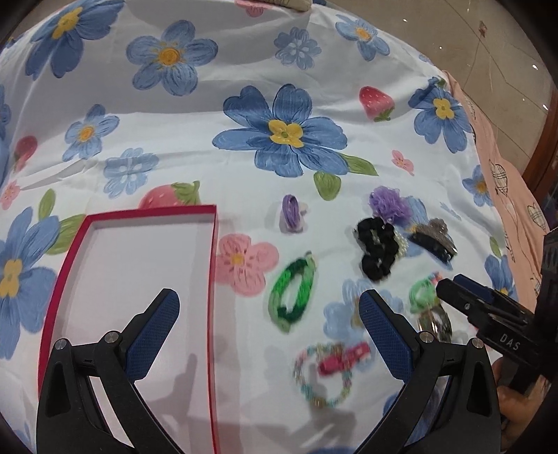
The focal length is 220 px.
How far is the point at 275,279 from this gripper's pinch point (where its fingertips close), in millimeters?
102

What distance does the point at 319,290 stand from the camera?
8.97 inches

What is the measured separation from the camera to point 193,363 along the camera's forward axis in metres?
0.162

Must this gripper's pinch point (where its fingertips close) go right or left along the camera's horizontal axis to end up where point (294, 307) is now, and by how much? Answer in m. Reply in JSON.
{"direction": "right", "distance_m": 0.027}

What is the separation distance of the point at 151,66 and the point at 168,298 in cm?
43.0

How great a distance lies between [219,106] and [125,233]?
30.5 centimetres

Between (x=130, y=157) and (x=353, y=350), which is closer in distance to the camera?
(x=353, y=350)

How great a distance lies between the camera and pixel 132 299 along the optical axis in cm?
19.6

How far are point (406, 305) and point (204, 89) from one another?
49.9cm

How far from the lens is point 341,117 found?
458 mm

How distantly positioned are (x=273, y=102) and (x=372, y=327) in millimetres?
462

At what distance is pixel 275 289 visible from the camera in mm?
222

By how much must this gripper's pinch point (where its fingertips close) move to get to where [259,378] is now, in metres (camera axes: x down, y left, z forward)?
(0.100, 0.008, 0.031)

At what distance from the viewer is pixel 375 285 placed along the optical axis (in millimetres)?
237

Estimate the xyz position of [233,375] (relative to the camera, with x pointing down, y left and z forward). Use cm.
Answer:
(13.2, 3.2, 16.1)

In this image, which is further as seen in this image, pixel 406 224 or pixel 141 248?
pixel 406 224

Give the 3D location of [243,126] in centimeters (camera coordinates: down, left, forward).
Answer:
(-20.7, 5.1, 39.8)

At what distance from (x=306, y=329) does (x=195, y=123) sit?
40.0 cm

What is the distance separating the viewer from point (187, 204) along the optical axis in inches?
11.04

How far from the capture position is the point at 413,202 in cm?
35.5

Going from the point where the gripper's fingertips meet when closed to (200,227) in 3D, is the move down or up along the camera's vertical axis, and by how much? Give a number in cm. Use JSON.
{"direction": "up", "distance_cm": 3.8}

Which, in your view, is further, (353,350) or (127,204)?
(127,204)

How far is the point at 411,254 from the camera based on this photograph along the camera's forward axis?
27.0cm

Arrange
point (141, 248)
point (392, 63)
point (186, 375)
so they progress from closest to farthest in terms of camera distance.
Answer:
point (186, 375) → point (141, 248) → point (392, 63)

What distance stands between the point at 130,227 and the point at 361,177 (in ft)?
1.307

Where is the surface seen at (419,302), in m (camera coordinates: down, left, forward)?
(0.093, -0.193, 0.215)

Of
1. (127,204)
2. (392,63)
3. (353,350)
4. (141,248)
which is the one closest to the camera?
(353,350)
